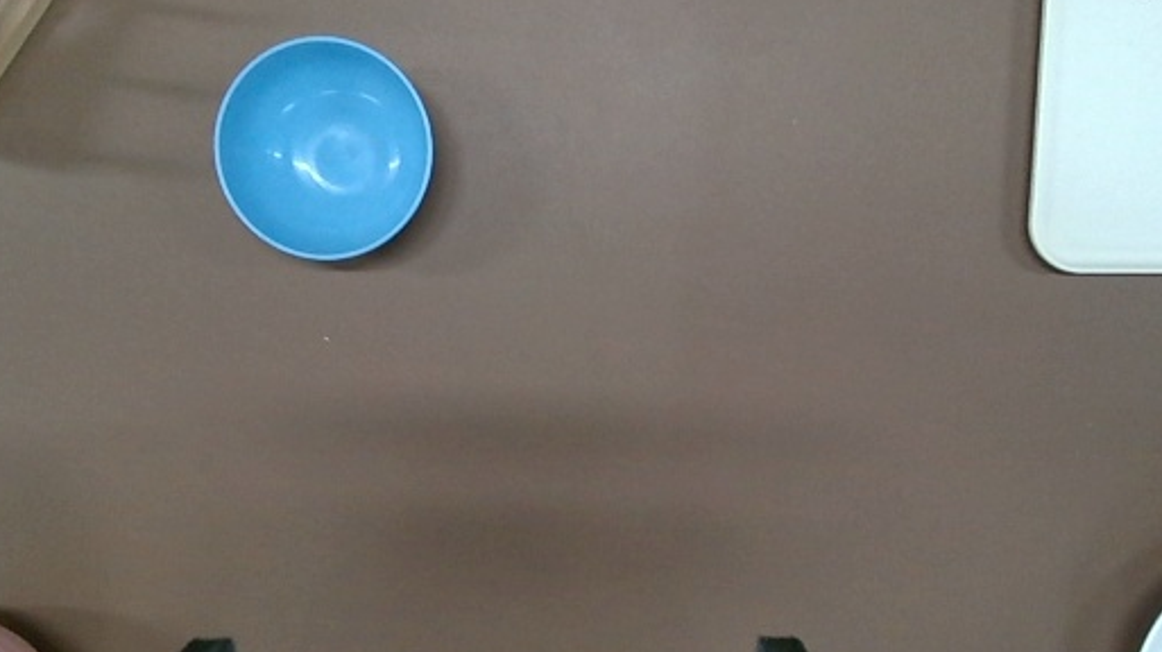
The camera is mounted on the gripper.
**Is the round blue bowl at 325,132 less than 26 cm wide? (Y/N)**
Y

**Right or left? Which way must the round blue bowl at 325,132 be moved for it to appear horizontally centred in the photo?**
right

